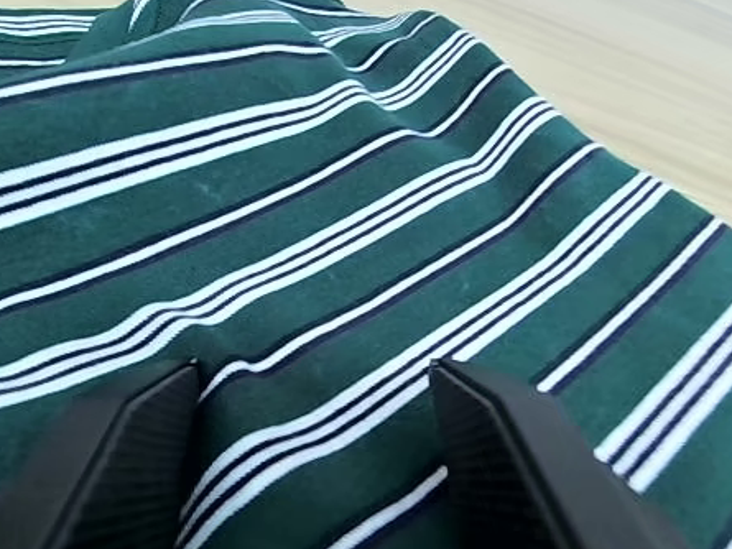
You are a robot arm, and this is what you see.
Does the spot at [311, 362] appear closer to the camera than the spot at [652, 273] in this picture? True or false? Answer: true
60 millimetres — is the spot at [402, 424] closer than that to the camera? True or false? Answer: false
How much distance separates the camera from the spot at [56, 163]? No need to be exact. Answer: The range from the camera to the spot at [56, 163] is 111 millimetres.
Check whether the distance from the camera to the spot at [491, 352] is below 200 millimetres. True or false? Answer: true
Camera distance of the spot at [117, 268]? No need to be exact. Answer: The estimated depth of the spot at [117, 268] from the camera is 105 millimetres.
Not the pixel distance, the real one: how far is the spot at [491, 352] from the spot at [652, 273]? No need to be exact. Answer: Going straight from the spot at [491, 352] to the spot at [652, 273] covers 55 millimetres.
